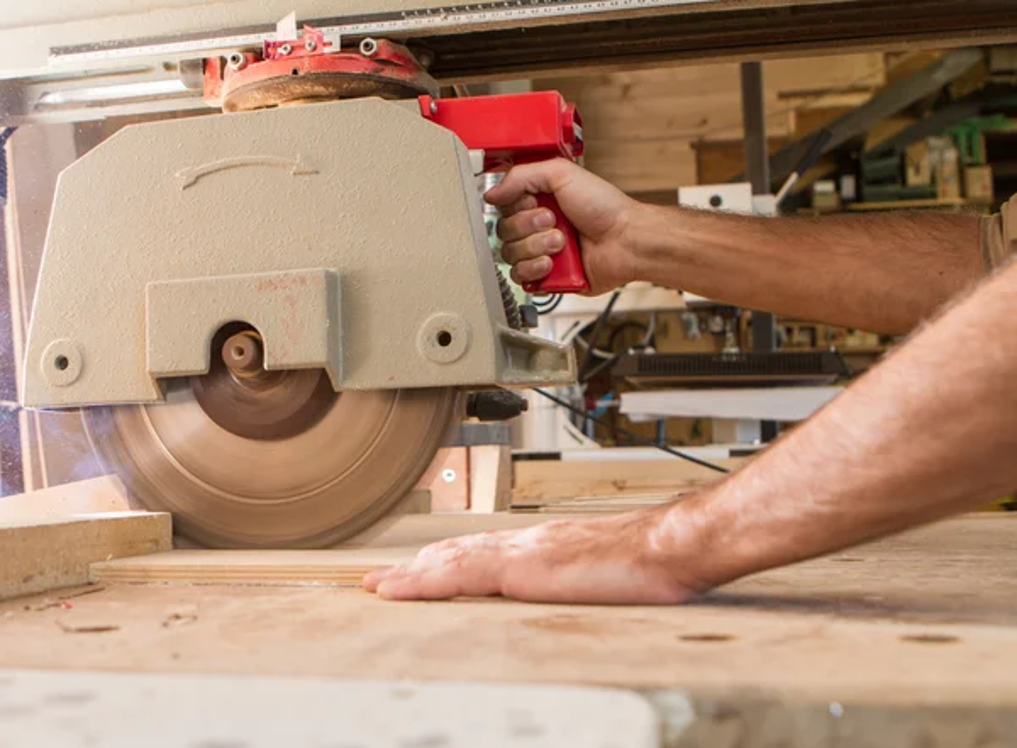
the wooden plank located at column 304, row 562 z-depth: 127.2 centimeters.
